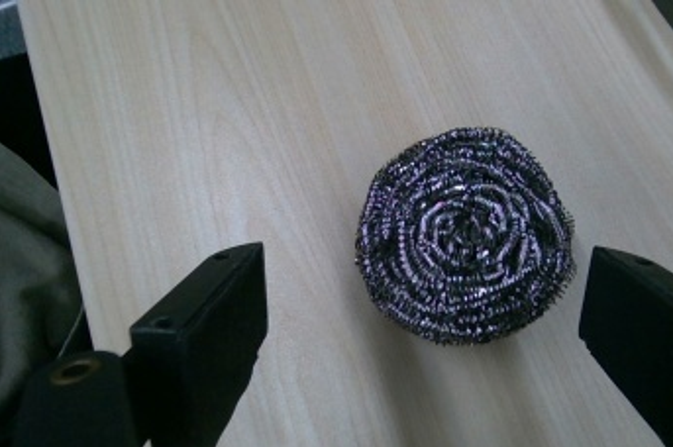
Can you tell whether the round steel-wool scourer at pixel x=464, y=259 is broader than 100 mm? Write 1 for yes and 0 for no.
0
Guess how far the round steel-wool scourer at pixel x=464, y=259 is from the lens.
Its depth is about 10.5 cm.
